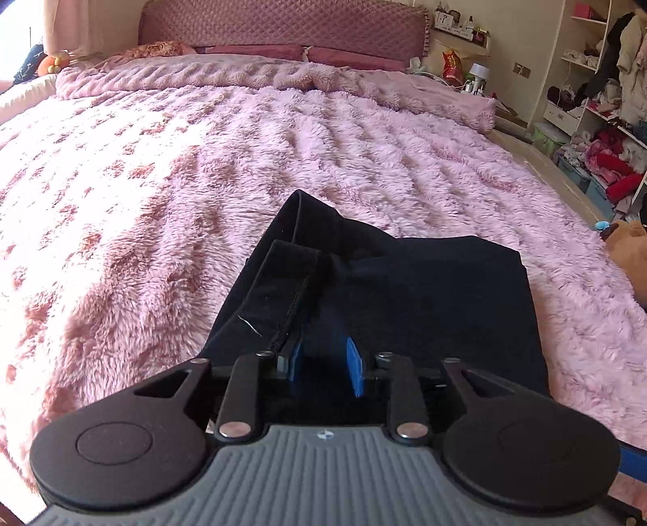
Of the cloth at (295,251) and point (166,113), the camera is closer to the cloth at (295,251).
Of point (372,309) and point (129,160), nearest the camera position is point (372,309).
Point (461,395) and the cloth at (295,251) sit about 16.2 cm from each other.
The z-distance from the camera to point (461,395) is 7.1 cm.
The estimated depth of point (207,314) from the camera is 21.1 cm.
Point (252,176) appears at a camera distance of 34.3 cm.
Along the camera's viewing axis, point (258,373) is 8.9 cm out.
